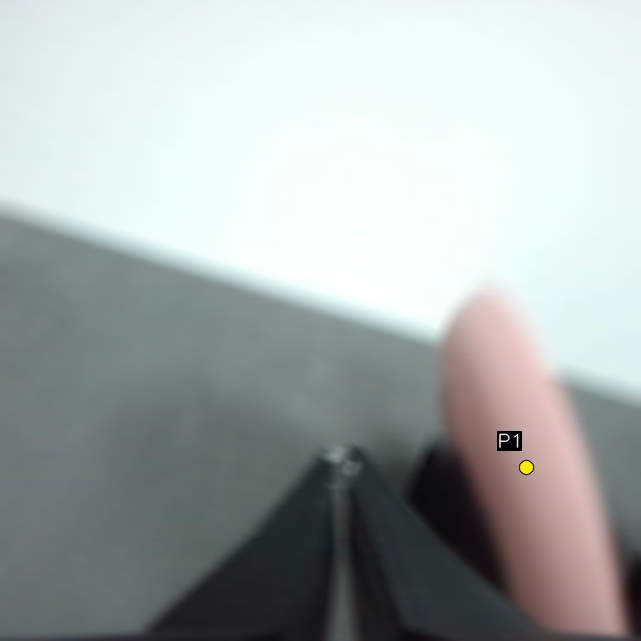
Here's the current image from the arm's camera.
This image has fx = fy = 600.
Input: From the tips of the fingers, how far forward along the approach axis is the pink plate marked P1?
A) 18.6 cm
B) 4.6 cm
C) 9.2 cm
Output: C) 9.2 cm
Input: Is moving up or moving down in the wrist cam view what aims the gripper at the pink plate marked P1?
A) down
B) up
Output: A) down
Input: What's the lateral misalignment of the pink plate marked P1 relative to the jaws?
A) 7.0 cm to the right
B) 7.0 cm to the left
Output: A) 7.0 cm to the right
